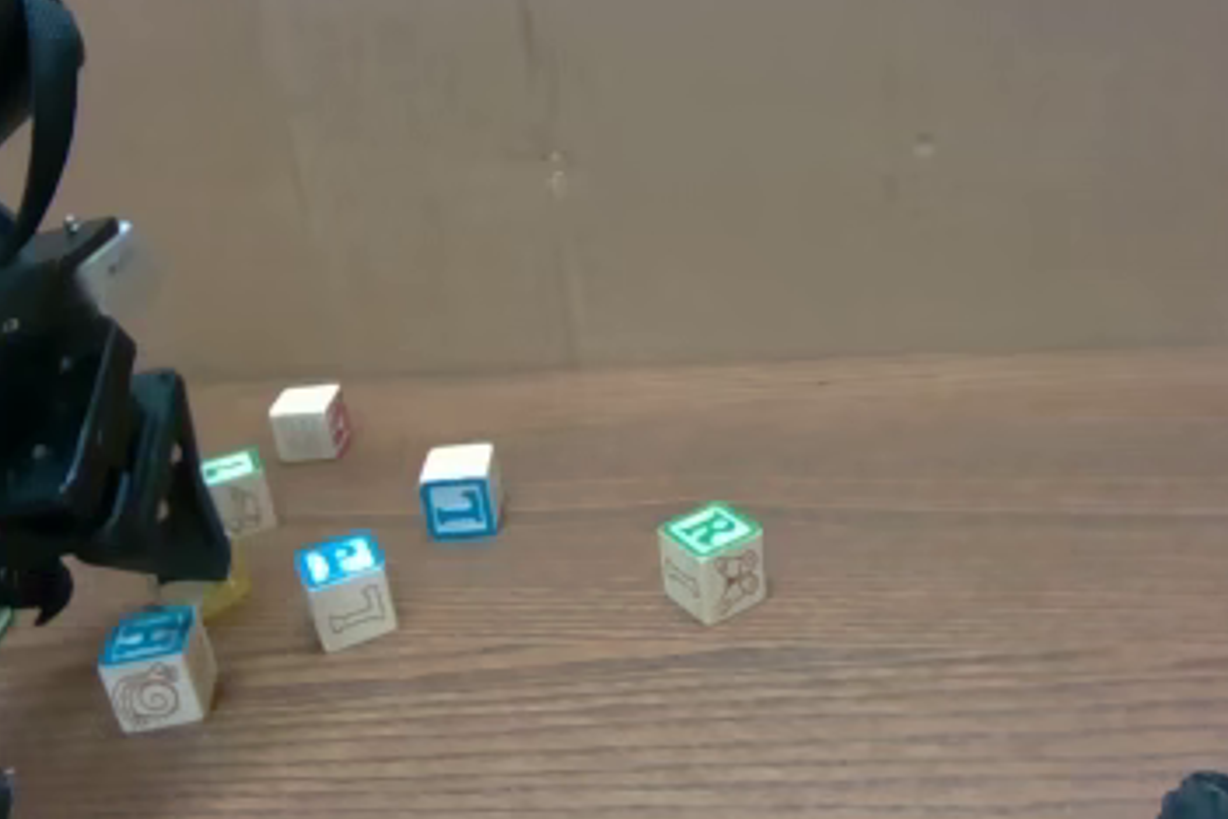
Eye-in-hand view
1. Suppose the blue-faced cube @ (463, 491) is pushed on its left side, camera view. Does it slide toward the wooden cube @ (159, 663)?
no
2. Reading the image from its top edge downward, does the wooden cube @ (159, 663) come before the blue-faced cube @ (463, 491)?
no
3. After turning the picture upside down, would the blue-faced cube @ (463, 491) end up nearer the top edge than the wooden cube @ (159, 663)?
no
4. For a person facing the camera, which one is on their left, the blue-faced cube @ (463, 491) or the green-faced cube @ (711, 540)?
the green-faced cube
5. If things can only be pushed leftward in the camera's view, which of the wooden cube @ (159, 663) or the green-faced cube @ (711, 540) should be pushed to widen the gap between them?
the wooden cube
